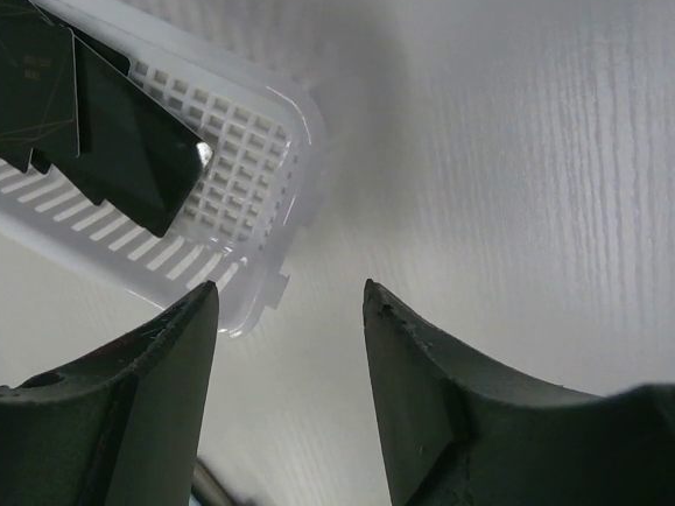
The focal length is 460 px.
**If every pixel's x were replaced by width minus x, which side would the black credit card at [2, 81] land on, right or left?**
Right.

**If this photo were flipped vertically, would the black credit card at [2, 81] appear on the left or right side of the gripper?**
Left.

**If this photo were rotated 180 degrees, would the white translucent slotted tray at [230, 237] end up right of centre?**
Yes.

